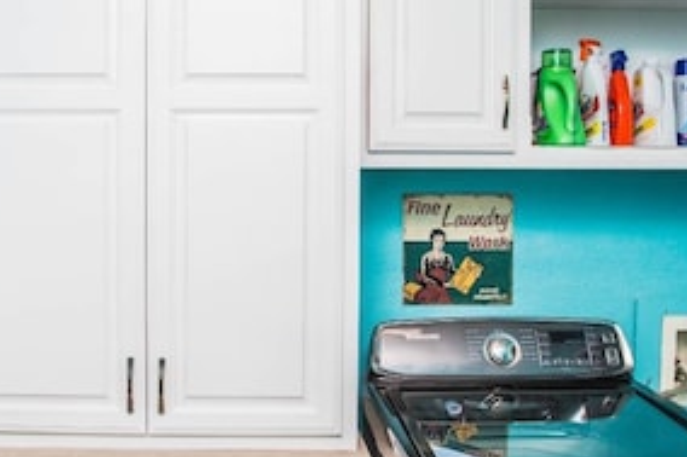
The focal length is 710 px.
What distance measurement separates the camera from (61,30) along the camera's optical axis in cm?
148

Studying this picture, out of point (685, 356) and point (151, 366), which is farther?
point (685, 356)

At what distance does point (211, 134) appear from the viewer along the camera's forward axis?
1.54 metres

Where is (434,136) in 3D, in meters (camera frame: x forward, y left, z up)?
(1.72, -0.20, 0.22)

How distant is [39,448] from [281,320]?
62cm

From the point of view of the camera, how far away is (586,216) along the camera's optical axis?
2.10 metres

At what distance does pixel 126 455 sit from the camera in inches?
60.6

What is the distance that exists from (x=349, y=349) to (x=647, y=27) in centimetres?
124

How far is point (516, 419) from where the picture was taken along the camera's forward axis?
5.31ft

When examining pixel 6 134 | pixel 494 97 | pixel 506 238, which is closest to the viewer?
pixel 6 134

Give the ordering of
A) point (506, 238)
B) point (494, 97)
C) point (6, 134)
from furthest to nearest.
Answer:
point (506, 238)
point (494, 97)
point (6, 134)

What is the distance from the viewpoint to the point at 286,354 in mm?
1591

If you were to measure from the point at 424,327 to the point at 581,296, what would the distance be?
1.81 ft

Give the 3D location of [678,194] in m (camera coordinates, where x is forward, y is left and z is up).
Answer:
(2.14, -0.90, 0.10)

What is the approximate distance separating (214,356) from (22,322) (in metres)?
0.43

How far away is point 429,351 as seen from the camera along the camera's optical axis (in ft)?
5.84

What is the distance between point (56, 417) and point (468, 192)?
3.98ft

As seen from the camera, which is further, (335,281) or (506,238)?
(506,238)

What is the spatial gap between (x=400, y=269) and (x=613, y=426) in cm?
64

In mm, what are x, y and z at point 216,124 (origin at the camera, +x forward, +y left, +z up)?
(1539, 286, 231)

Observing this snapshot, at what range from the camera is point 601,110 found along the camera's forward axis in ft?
6.35

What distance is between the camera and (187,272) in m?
1.55

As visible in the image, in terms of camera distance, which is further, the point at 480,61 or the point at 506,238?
the point at 506,238
